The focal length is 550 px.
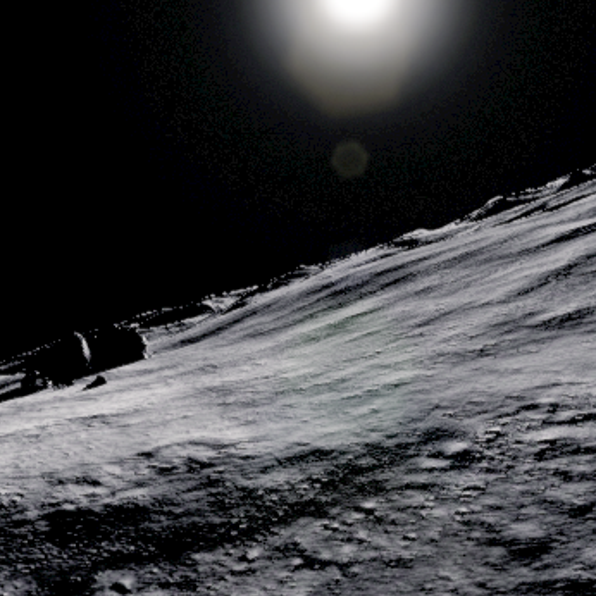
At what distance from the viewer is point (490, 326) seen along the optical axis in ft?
125

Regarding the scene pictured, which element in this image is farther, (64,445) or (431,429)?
(64,445)

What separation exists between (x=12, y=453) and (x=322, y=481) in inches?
910

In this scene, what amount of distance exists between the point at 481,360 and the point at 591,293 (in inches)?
489

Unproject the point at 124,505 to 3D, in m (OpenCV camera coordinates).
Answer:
(-7.38, 8.81, 27.05)

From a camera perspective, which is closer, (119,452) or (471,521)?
(471,521)

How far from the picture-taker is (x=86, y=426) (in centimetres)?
4317

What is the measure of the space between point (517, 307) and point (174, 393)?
30.0m

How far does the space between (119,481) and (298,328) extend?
52.6 metres

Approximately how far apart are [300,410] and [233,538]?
40.9 feet

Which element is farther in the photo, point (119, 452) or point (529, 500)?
point (119, 452)

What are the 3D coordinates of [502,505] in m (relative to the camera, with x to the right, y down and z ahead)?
(6.23, 6.09, 17.29)

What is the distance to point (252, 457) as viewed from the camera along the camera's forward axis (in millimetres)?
28681

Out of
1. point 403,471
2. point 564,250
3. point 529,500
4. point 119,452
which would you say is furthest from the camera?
point 564,250

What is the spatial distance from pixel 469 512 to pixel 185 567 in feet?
32.5

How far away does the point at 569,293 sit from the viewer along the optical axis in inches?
1552

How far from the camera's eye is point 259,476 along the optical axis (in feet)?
85.6

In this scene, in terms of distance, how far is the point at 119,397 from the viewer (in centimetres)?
5799

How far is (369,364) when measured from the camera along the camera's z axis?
132ft

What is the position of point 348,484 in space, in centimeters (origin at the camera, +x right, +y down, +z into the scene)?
(212, 696, 2257)

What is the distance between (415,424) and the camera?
25792mm

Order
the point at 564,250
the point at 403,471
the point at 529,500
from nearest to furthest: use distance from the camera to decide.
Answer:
the point at 529,500 < the point at 403,471 < the point at 564,250

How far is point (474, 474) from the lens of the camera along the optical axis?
19636 millimetres
